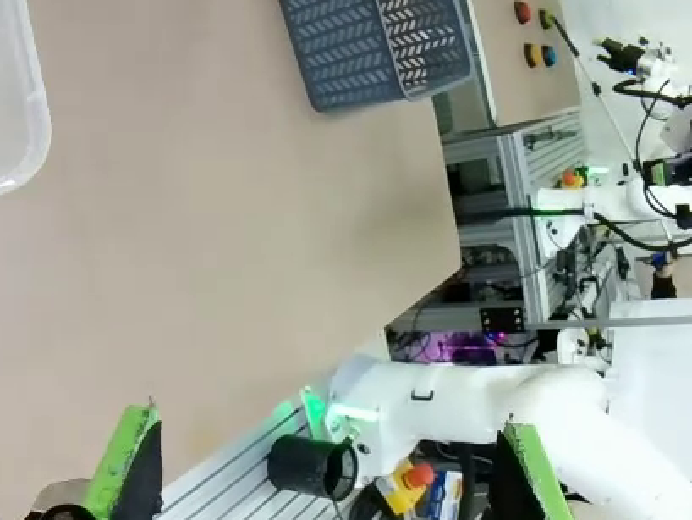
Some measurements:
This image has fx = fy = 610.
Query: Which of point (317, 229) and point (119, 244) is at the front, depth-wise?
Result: point (119, 244)
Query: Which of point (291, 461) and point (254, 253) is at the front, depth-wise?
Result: point (254, 253)
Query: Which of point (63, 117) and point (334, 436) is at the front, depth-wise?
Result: point (63, 117)
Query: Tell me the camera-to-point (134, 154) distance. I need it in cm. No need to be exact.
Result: 55 cm
